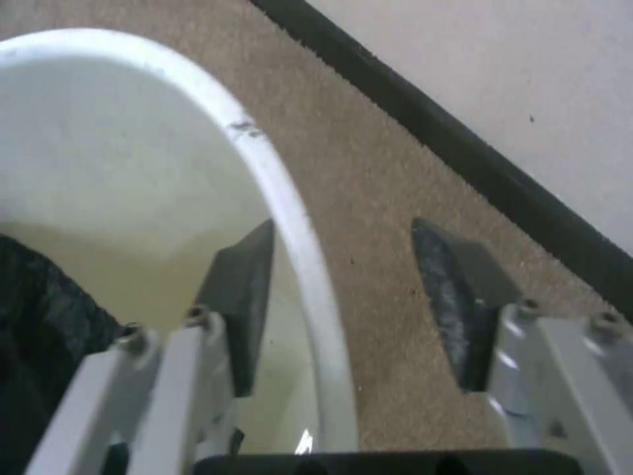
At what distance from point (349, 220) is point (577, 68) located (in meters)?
0.22

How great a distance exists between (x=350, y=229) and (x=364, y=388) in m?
0.13

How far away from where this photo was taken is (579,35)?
0.21 meters

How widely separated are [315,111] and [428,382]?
0.935 feet

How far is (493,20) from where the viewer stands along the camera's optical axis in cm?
24.1

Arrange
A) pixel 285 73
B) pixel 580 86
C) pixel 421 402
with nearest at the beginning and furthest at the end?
pixel 580 86, pixel 421 402, pixel 285 73

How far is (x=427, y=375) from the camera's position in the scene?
32.4cm

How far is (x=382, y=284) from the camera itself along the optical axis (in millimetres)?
348

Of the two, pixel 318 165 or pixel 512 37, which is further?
pixel 318 165

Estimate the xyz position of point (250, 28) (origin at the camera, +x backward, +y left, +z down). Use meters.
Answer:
(-0.488, 0.104, -0.241)

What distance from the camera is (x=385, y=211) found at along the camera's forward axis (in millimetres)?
367

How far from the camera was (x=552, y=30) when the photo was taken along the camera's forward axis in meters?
0.21

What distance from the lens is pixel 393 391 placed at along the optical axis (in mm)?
325

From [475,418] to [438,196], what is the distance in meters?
0.18

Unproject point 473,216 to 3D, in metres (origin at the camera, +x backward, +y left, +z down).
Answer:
(-0.352, -0.171, -0.017)

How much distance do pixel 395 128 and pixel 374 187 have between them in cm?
6.2

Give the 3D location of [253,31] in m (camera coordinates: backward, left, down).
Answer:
(-0.486, 0.099, -0.235)

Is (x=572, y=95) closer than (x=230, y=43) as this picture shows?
Yes

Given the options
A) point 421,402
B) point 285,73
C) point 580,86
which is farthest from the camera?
point 285,73

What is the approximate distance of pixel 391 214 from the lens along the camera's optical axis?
1.197 feet

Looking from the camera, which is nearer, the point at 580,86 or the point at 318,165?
the point at 580,86

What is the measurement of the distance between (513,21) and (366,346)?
24.7 centimetres

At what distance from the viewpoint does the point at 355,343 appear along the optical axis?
339 mm
